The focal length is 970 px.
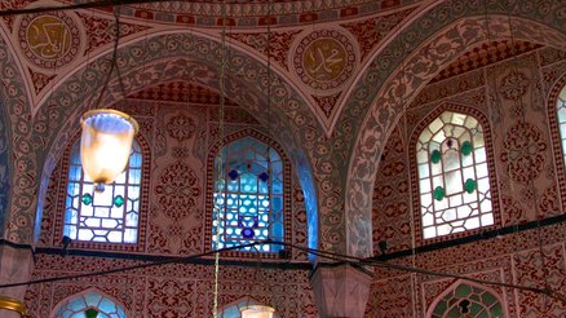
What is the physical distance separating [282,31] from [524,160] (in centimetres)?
364

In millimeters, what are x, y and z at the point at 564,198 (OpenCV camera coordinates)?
(3495, 482, 12378)

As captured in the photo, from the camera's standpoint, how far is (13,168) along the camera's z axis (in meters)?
10.8

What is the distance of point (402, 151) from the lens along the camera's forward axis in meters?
13.9

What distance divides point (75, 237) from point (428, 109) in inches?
208

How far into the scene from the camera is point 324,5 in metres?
11.9

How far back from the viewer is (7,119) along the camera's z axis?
428 inches

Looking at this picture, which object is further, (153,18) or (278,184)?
(278,184)

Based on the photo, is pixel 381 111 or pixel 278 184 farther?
pixel 278 184

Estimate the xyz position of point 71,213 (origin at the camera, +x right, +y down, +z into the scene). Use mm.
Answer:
(-2914, 757, 13216)

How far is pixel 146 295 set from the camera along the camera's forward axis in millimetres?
12901

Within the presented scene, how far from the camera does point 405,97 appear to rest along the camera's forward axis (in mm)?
11671

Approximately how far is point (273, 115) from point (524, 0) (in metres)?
3.23

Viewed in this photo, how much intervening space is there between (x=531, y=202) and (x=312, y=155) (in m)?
3.06

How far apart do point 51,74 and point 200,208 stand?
3231mm

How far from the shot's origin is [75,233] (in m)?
13.1

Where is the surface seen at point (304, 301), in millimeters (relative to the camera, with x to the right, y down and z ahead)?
(276, 1915, 13181)

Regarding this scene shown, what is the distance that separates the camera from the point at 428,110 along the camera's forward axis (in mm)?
13973

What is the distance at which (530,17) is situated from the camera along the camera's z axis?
10.5 m

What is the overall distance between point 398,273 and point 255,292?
1950 millimetres
